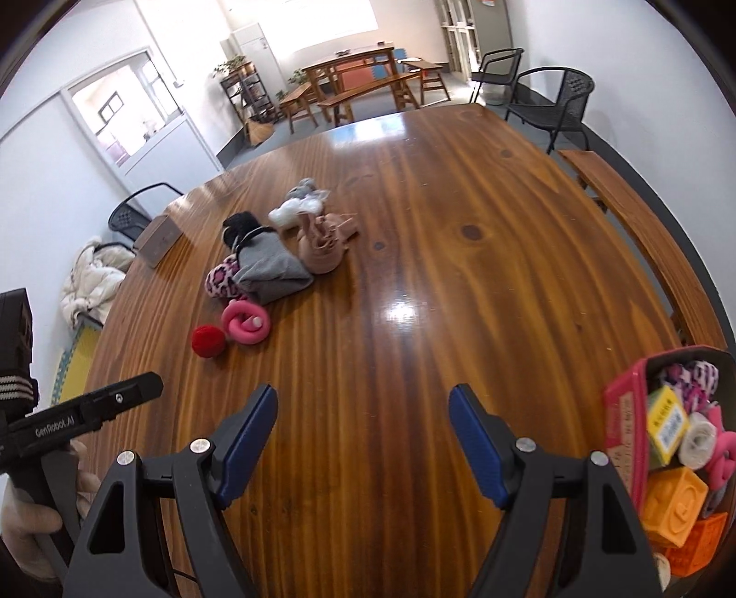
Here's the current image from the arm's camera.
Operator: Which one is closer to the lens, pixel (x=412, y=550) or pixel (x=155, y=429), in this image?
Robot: Pixel (x=412, y=550).
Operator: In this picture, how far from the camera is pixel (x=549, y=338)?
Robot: 8.4 inches.
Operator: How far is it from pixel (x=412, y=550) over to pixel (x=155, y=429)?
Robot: 12.9 inches.
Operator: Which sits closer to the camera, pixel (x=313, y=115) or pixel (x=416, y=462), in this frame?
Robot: Pixel (x=416, y=462).
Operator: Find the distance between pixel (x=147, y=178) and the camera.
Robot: 65.3 inches.
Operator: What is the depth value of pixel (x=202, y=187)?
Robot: 26.2 inches.
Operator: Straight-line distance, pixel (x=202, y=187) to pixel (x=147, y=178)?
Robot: 71.8 inches.
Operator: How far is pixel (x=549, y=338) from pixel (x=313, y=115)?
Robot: 145.9 inches.
